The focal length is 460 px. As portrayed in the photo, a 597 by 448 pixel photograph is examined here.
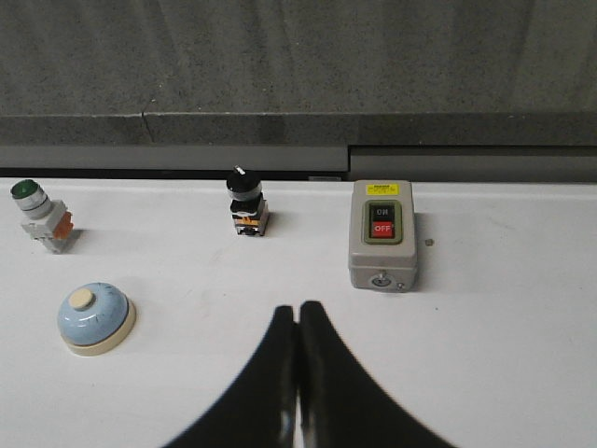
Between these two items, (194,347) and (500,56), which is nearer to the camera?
(194,347)

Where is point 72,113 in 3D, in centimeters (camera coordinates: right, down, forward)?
(-24.8, -11.1, 51.4)

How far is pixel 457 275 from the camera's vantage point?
1.393 feet

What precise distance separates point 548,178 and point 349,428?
0.52 meters

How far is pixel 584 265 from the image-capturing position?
420 millimetres

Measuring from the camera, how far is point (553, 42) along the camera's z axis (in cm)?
52.9

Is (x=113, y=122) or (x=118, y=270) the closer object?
(x=118, y=270)

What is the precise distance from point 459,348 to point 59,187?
1.619 feet

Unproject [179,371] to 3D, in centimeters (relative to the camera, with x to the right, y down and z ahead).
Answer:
(-9.6, 13.1, 38.3)

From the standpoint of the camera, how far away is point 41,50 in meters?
0.65

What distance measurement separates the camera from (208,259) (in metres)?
0.47

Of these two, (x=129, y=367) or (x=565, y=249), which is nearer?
(x=129, y=367)

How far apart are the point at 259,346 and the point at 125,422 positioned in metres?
0.32

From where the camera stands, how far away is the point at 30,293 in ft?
1.50

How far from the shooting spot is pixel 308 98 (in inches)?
19.33

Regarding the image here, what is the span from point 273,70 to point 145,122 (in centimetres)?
16.1

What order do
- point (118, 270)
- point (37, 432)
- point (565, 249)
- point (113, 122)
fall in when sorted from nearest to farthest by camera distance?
point (37, 432)
point (565, 249)
point (118, 270)
point (113, 122)

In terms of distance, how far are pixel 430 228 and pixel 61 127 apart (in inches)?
16.69

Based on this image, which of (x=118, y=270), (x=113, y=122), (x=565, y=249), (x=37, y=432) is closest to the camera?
(x=37, y=432)

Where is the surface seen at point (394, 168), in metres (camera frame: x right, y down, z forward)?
(0.112, -0.051, 0.523)

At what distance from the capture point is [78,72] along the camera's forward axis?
586 mm

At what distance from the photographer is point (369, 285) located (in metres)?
0.42

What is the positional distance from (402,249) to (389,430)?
334mm
